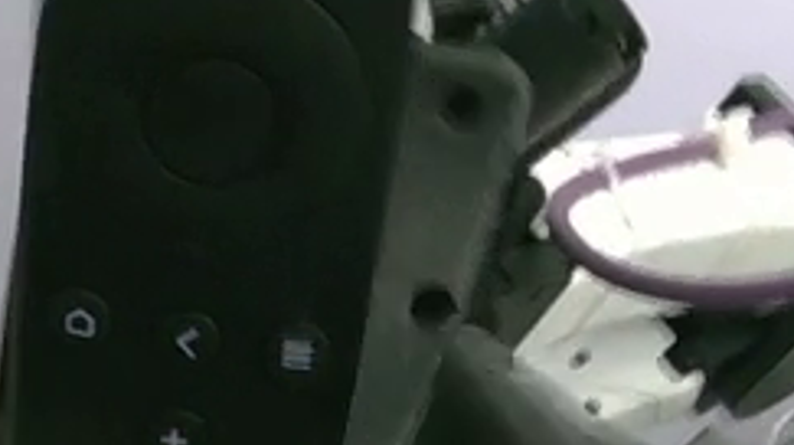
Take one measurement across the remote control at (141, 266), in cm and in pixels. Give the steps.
Physical span ≈ 3.7 cm
Endpoints: (18, 249), (368, 298)
Span in the image = sqrt((368 - 18)^2 + (298 - 249)^2) = 353 px
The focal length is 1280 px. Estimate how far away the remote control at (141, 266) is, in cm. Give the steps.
Depth = focal length * physical span / span in the image = 1280 * 3.7 / 353 = 13.4 cm
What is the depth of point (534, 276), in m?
0.363
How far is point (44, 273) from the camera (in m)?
0.134
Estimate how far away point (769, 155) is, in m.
0.473
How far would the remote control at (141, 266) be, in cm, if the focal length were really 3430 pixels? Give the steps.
Depth = focal length * physical span / span in the image = 3430 * 3.7 / 353 = 36.0 cm
